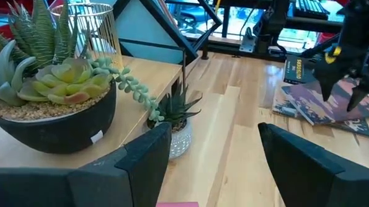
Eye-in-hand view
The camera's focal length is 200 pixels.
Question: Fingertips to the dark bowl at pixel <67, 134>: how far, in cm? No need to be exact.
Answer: Approximately 14 cm.

